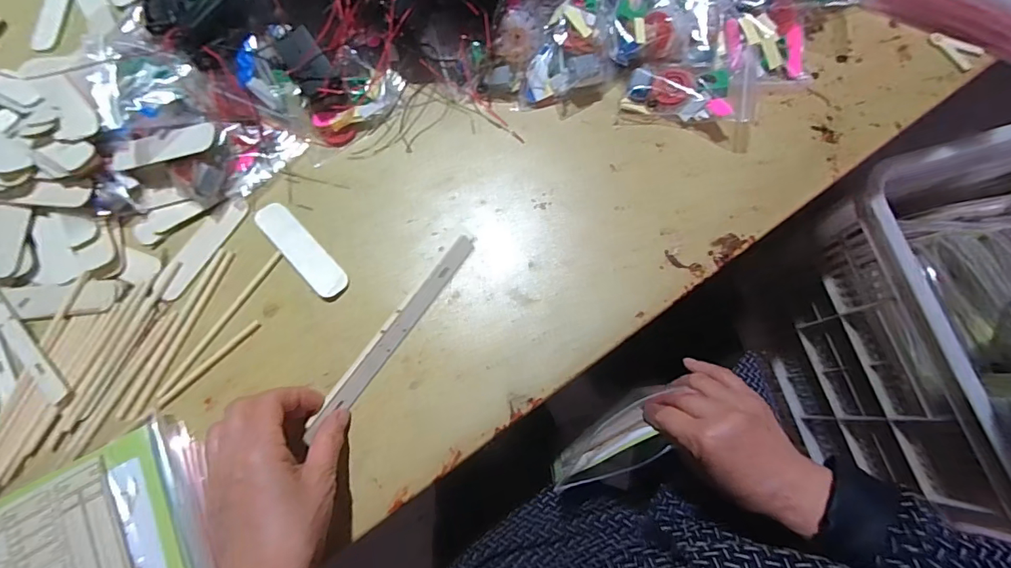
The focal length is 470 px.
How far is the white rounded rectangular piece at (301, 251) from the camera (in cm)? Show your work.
Endpoints: (264, 206), (340, 294)
Physical size ≈ 9.9 cm
Size in the image = √((340 - 264)² + (294 - 206)²) = 116 px
Depth = focal length · physical size / size in the image = 470 · 9.9 / 116 = 40.1 cm
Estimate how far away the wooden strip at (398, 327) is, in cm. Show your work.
Endpoints: (469, 237), (306, 443)
Physical size ≈ 20.9 cm
Size in the image = √((469 - 306)² + (443 - 237)²) = 263 px
Depth = focal length · physical size / size in the image = 470 · 20.9 / 263 = 37.3 cm
